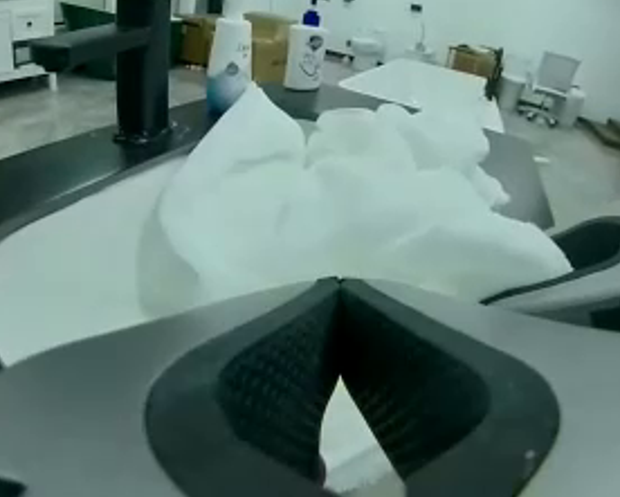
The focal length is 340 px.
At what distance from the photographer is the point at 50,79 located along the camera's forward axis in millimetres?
2150

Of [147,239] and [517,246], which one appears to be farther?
[147,239]

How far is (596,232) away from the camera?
18.0cm

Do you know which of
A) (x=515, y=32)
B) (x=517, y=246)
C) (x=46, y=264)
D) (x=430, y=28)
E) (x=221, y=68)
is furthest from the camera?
(x=430, y=28)

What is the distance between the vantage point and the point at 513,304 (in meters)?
0.164

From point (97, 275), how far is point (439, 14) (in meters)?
5.339

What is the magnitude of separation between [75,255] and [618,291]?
0.321 m

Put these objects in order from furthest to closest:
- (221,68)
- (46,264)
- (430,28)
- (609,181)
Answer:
(430,28)
(609,181)
(221,68)
(46,264)

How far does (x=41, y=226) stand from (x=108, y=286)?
0.259ft

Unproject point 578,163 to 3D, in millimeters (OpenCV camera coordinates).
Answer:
(2489, -606, 2593)

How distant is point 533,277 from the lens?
174mm

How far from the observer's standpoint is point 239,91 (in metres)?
0.402

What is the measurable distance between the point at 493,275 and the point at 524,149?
16.95 inches

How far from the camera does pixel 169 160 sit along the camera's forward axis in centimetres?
33.0

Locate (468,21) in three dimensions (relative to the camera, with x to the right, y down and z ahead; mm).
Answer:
(2306, -3087, 3778)

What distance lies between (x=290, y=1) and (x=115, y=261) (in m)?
6.125

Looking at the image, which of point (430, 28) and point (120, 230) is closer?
point (120, 230)

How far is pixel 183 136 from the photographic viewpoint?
356 millimetres

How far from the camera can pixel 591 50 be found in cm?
325.1

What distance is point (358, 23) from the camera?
4499mm

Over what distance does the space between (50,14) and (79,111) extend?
2.780 ft

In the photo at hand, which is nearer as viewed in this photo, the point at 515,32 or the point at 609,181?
the point at 609,181

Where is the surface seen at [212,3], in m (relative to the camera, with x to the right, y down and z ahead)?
(-1.466, -3.278, 3.813)
